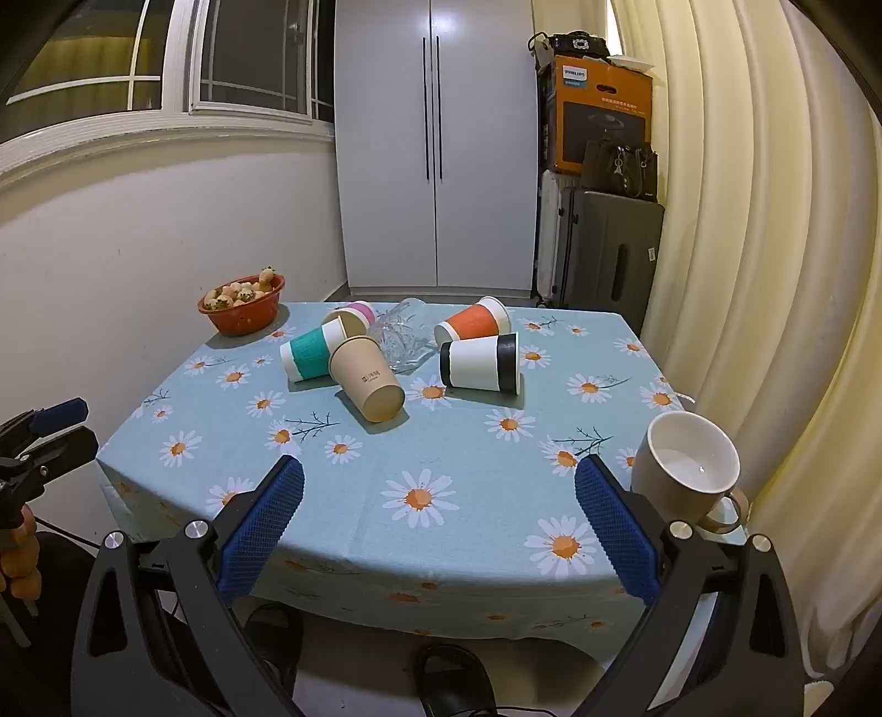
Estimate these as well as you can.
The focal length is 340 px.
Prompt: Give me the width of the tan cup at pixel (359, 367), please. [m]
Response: 0.055 m.

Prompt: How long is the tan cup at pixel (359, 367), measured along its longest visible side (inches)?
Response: 4.1 in.

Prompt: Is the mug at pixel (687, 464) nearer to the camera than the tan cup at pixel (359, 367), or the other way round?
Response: The mug.

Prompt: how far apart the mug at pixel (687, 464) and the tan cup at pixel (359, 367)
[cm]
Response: 35.9 cm.

